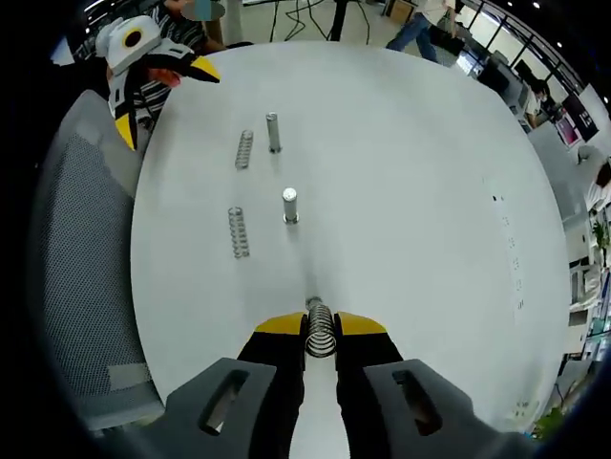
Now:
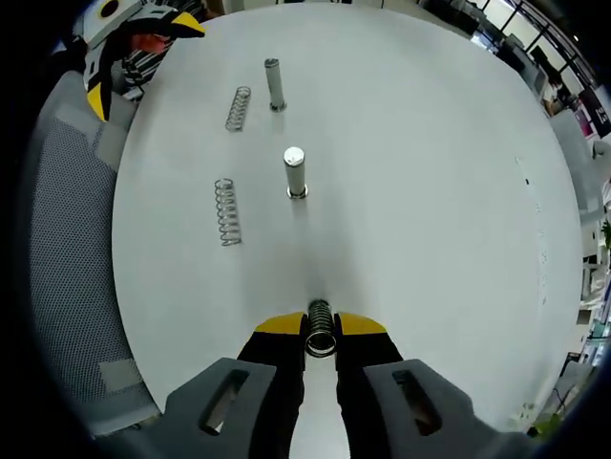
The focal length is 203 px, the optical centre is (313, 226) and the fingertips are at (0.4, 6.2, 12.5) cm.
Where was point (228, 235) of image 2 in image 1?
[239, 249]
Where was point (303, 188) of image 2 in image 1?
[295, 215]
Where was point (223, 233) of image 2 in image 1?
[235, 248]
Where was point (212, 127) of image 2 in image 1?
[221, 163]
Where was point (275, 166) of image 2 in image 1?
[274, 199]
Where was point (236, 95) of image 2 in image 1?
[241, 137]
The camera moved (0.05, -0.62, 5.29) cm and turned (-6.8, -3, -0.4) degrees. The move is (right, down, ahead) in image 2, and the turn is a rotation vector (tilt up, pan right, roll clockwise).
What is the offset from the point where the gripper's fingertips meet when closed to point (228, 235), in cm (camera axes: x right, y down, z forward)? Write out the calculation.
In image 1: (239, 249)
Lens distortion: small
Without the rotation = (239, 249) rotated by (6.8, 3, 0.4) degrees = (251, 224)
Shift in x = 251 − 228 = 23 px
Pixels from centre = 251 − 313 = -62 px
Depth = (focal length × move right − pixels from centre × move ahead) / shift = (203 × 0.05 − (-62) × 5.29) / 23 = (10.15 − (-327.98)) / 23 = 338.13 / 23 = 14.7 cm
Right of the camera ≈ -6.6 cm
Down from the camera ≈ 0.7 cm
Offset = (right, down, depth) − fingertips = (-6.6, 0.7, 14.7) − (0.4, 6.2, 12.5) = (-7.0, -5.5, 2.2) cm
Is that point where the fingertips would close? no
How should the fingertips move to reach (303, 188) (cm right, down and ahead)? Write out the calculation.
In image 1: (295, 215)
Lens distortion: small
Without the rotation = (295, 215) rotated by (6.8, 3, 0.4) degrees = (306, 191)
Shift in x = 306 − 303 = 3 px, too small to triangulate
Estimated depth ≈ 14.3 cm
Right of the camera = (x − centre x) × depth / focal length = (303 − 313) × 14.3 / 203 = -0.7 cm
Down from the camera = (y − centre y) × depth / focal length = (188 − 226) × 14.3 / 203 = -2.7 cm
Offset = (right, down, depth) − fingertips = (-0.7, -2.7, 14.3) − (0.4, 6.2, 12.5) = (-1.1, -8.9, 1.8) cm
Is that point where the fingertips would close? no
